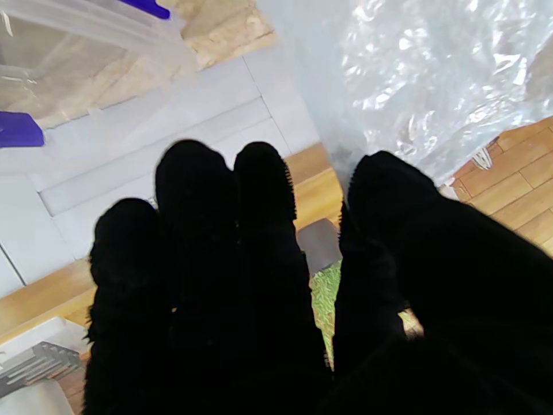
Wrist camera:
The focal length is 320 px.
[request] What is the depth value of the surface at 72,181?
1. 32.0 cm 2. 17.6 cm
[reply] 1
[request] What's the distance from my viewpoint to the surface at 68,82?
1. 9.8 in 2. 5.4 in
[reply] 1
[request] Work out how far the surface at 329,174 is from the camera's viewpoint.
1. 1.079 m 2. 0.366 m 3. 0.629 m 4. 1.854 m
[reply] 2
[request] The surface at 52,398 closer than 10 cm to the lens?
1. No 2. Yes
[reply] 1
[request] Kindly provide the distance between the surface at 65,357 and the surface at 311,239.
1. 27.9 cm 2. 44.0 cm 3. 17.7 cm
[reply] 1
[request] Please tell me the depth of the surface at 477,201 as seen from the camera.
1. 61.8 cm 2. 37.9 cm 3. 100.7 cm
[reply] 2
